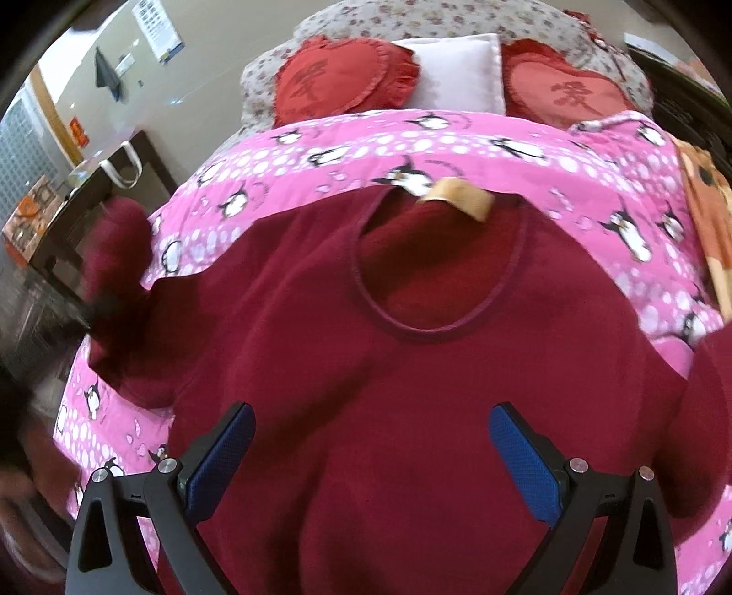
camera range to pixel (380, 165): 214 millimetres
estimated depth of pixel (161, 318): 223 millimetres
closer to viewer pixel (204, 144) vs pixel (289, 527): pixel (289, 527)
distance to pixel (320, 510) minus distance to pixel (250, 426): 27 millimetres
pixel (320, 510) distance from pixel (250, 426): 70 millimetres
